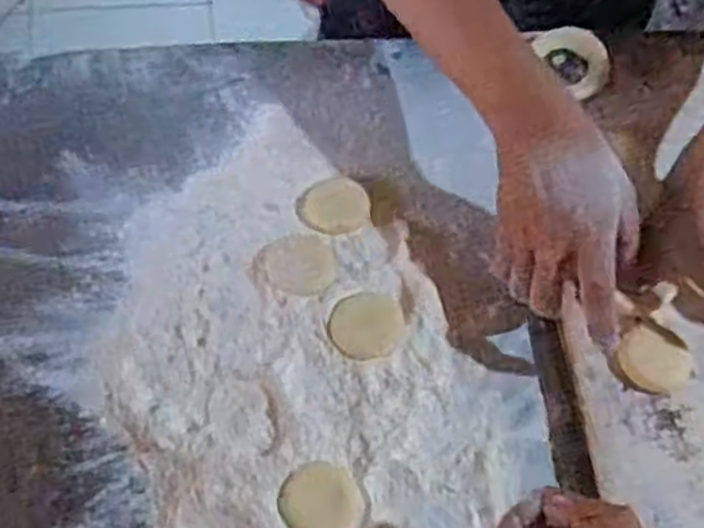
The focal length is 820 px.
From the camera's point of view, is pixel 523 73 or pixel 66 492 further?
pixel 523 73

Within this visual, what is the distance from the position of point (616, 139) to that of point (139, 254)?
378 mm

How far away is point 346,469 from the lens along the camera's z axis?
51.1 centimetres

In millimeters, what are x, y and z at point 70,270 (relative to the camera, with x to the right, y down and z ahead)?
(-198, 6, 581)

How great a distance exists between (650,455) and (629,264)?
12.8 cm

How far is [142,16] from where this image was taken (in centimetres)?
194.5

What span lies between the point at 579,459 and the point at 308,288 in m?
0.219

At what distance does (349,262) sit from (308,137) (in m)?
0.116

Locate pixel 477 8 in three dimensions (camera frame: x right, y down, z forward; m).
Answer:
(0.087, -0.173, 0.573)

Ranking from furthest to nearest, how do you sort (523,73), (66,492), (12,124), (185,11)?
1. (185,11)
2. (12,124)
3. (523,73)
4. (66,492)

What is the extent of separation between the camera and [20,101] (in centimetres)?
65.2

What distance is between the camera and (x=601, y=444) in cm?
51.6

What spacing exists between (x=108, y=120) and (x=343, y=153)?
0.184 meters

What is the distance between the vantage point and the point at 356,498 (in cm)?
50.3

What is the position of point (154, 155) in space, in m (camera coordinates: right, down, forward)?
(-0.150, -0.081, 0.636)

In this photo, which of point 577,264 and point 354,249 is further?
point 354,249

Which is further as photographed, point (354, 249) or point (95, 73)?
point (95, 73)

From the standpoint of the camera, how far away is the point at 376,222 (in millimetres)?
617

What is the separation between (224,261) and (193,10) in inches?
59.70

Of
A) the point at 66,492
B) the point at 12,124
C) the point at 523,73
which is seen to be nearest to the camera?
the point at 66,492

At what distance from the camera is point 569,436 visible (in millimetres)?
542

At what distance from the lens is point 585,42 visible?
2.206 feet

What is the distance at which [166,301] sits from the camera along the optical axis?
571mm
